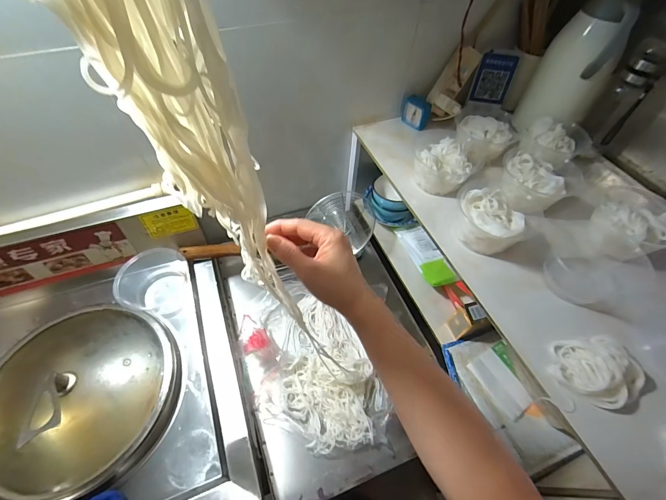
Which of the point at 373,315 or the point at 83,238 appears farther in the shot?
the point at 83,238

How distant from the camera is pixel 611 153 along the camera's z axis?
0.727 meters

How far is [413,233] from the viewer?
85.1 centimetres

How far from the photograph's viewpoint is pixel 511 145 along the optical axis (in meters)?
0.685

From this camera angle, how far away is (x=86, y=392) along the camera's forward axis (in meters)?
0.549

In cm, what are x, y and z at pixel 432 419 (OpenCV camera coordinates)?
(8.8, 15.0, 28.7)

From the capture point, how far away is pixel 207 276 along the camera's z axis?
2.398 ft

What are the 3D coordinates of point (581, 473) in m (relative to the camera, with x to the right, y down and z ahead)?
(0.390, 0.351, 0.510)

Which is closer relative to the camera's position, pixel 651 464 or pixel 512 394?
pixel 651 464

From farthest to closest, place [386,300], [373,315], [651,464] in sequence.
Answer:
1. [386,300]
2. [651,464]
3. [373,315]

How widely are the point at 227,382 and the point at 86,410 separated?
224 mm

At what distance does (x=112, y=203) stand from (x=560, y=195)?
86.4 centimetres

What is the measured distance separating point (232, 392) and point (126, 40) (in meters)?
0.571

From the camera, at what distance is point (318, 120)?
2.924 ft

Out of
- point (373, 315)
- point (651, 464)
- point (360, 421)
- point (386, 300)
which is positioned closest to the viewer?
point (373, 315)

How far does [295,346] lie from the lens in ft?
2.374

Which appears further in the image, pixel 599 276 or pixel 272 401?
pixel 272 401

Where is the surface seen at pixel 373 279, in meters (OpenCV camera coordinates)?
(0.106, 0.077, 0.847)

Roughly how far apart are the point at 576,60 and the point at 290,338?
2.703 feet

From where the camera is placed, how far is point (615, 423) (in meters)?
0.421

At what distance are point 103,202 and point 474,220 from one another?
0.713 metres

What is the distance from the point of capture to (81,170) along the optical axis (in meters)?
0.658

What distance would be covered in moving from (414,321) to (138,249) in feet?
2.090
